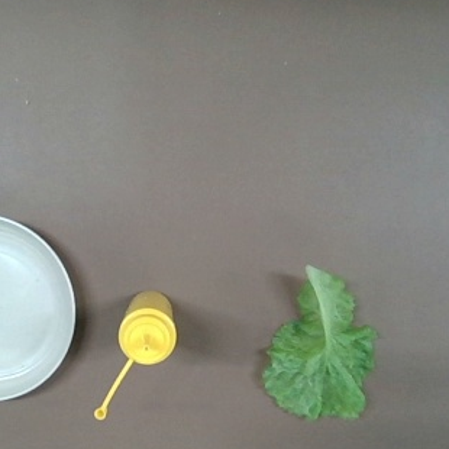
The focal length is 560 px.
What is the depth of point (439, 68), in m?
0.555
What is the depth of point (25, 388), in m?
0.604
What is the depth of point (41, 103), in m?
0.579
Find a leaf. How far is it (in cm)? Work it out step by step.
Location: (320, 354)
Edge pixels: (302, 416), (349, 292)
Size in the image = √((349 - 302)² + (416 - 292)²) = 133 px
Actual size ≈ 14.0 cm
Distance from the camera = focal length · actual size / size in the image = 560 · 14.0 / 133 = 58.9 cm
